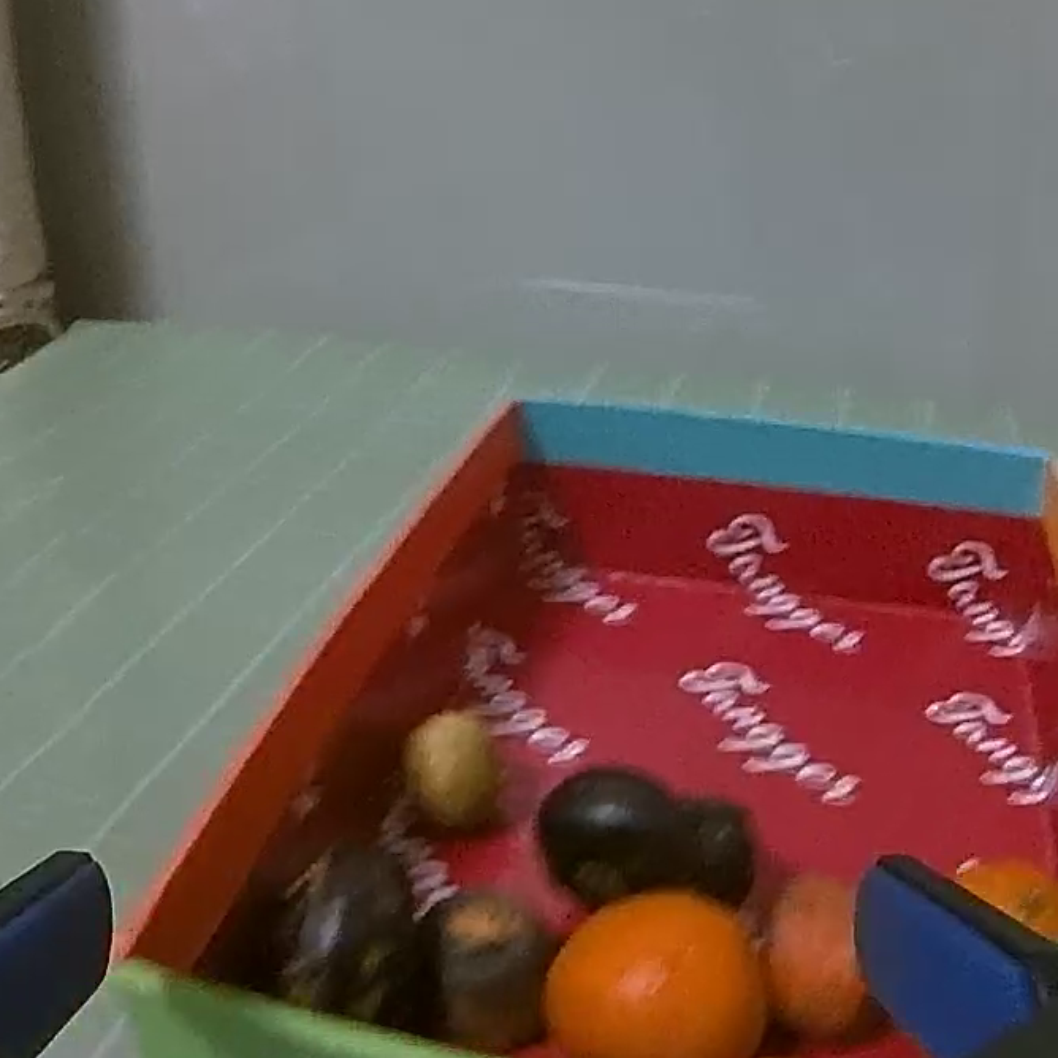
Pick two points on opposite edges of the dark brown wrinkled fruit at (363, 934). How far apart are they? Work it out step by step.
Real size ~ 2.4 cm
Edge pixels: (278, 931), (418, 937)
Size in the image = sqrt((418 - 278)**2 + (937 - 931)**2) = 140 px
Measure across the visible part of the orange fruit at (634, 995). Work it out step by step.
Real size ~ 3.8 cm
Edge pixels: (547, 1021), (758, 959)
Size in the image = sqrt((758 - 547)**2 + (1021 - 959)**2) = 220 px
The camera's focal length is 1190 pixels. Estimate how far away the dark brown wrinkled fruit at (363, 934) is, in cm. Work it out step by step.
Depth = focal length * real size / size in the image = 1190 * 2.4 / 140 = 20.4 cm
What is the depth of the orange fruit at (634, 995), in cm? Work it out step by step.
Depth = focal length * real size / size in the image = 1190 * 3.8 / 220 = 20.6 cm
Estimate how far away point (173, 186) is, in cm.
66.0
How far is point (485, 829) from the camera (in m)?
0.274
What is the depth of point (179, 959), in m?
0.182
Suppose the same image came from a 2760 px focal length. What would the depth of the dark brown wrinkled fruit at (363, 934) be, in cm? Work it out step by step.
Depth = focal length * real size / size in the image = 2760 * 2.4 / 140 = 47.3 cm
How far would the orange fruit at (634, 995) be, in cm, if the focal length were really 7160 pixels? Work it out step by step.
Depth = focal length * real size / size in the image = 7160 * 3.8 / 220 = 123.7 cm
